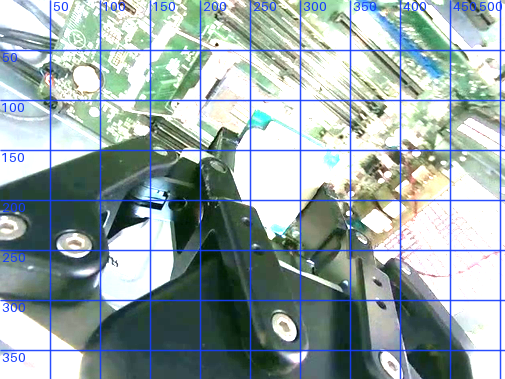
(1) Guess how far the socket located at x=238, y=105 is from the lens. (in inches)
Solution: 10.1
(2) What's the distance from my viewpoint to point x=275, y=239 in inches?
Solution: 13.1
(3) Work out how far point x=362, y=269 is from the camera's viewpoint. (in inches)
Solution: 3.9
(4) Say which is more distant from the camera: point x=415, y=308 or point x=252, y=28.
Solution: point x=252, y=28
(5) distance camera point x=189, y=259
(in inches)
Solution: 3.9
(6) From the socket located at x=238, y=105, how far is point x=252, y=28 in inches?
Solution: 2.3
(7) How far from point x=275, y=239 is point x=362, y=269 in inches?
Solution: 9.3
